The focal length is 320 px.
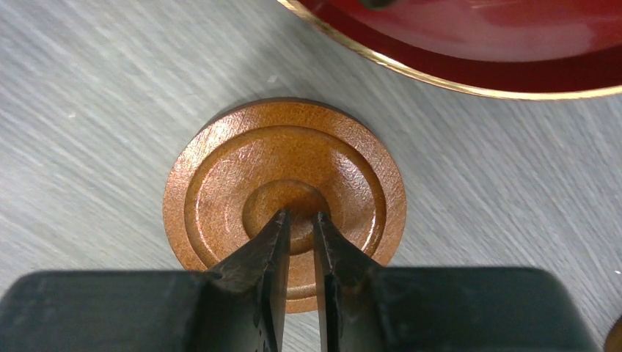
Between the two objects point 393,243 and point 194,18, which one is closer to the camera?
point 194,18

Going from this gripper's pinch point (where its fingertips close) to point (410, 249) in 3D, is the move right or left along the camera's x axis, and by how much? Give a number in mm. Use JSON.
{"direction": "right", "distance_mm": 58}

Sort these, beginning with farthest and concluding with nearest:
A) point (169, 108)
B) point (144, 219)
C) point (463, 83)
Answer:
point (144, 219) > point (169, 108) > point (463, 83)

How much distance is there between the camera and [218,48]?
4.86 inches

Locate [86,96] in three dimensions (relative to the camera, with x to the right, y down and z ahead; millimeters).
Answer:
(-90, -34, 129)

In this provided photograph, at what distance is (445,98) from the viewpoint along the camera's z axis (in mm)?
135

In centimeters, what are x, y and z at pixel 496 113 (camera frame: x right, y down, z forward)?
(8.3, -2.9, 13.8)

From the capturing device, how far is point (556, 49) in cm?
12.3

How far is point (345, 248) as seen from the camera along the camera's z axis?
9.6 centimetres

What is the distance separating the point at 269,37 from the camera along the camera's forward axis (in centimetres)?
12.3

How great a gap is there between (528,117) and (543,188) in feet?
0.130

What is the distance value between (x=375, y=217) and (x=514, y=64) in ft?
0.276

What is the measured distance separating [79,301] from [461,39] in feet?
0.457

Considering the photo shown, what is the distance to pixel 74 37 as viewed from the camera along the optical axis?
0.120 m

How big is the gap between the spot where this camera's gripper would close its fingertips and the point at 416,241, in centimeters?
6.4

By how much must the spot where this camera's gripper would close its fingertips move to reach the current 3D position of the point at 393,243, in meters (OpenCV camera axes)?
(0.044, 0.012, 0.003)

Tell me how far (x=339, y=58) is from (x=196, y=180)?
0.260 ft

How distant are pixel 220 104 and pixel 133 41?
39mm

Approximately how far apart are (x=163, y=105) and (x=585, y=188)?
203mm

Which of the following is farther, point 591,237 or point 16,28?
point 591,237

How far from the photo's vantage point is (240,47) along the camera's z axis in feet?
0.405

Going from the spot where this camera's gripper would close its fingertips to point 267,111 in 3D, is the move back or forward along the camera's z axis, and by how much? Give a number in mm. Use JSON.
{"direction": "back", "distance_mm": 21}

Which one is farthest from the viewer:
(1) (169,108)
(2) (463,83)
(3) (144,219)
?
(3) (144,219)

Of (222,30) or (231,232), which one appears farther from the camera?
(231,232)

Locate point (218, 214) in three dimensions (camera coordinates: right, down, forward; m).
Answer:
(-0.040, 0.016, 0.143)

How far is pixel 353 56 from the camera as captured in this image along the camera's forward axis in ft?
0.415

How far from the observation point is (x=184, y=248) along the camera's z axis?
0.147m
